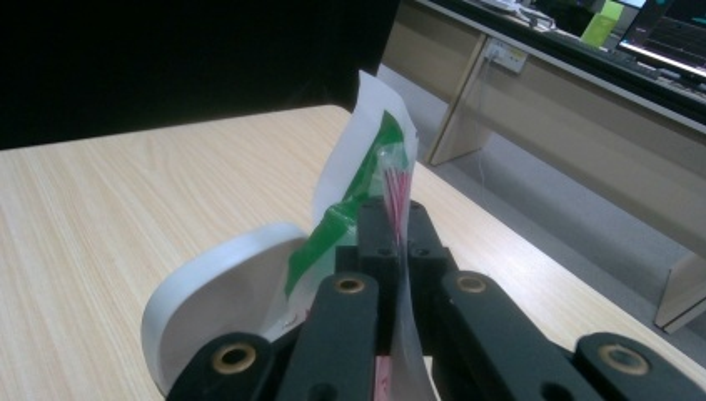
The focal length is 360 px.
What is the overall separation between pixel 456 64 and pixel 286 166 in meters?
1.442

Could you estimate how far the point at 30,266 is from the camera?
0.292 meters

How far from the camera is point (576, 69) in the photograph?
1257 mm

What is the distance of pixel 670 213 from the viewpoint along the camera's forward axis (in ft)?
4.642

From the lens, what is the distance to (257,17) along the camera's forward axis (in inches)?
39.46

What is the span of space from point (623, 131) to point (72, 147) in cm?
169.4

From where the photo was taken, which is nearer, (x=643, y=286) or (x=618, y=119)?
(x=618, y=119)

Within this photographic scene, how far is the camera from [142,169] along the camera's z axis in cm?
41.1

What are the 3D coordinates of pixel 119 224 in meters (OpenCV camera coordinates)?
(-0.223, 0.023, 0.345)

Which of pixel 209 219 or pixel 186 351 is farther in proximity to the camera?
pixel 209 219

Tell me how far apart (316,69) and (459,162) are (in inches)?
44.36

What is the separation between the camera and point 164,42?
84.9 cm

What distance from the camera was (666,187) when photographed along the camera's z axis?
1385 mm

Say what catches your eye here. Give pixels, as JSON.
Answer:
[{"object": "green-and-white card", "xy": [368, 167]}, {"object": "bag", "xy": [398, 177]}]

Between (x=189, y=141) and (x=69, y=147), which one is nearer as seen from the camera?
(x=69, y=147)

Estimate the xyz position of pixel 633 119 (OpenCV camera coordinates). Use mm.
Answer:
(1055, -305, 1353)

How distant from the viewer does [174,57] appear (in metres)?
0.888

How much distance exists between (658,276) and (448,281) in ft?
7.292
